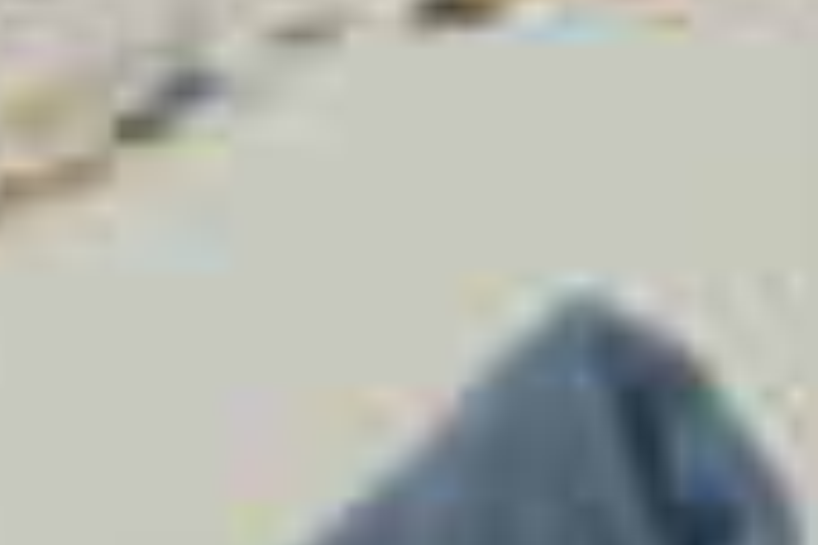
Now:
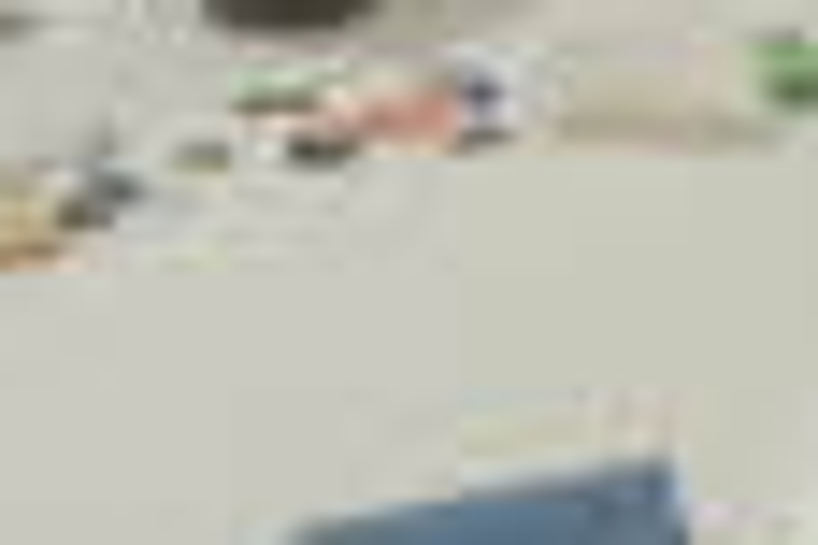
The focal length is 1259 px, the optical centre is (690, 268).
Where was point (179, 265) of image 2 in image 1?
[249, 172]
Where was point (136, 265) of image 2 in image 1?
[196, 178]
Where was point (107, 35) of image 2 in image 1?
out of view
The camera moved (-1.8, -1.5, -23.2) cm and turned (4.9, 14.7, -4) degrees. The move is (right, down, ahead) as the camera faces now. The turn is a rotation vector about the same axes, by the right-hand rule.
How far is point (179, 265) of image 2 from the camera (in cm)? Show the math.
Match in image 1: (249, 172)
Lens distortion: too large to triangulate
Depth ≈ 69.0 cm
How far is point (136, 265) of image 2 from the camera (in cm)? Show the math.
Match in image 1: (196, 178)
Lens distortion: too large to triangulate
Depth ≈ 68.7 cm
